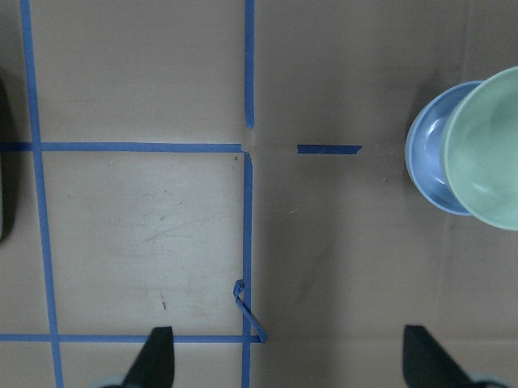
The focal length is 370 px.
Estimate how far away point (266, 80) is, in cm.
41.5
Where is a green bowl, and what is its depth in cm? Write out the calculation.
Position in the image: (479, 149)
Edge pixels: (479, 86), (479, 218)
Size in pixels = 218 - 86 = 132 px
Physical size: about 12.1 cm
Distance from the camera = focal length * physical size / size in pixels = 370 * 12.1 / 132 = 33.9 cm
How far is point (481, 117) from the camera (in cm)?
35.0
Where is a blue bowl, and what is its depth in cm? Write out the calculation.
Position in the image: (425, 133)
Edge pixels: (435, 205), (445, 91)
Size in pixels = sqrt((445 - 435)^2 + (205 - 91)^2) = 114 px
Physical size: about 11.8 cm
Distance from the camera = focal length * physical size / size in pixels = 370 * 11.8 / 114 = 38.3 cm
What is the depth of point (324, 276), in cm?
45.9
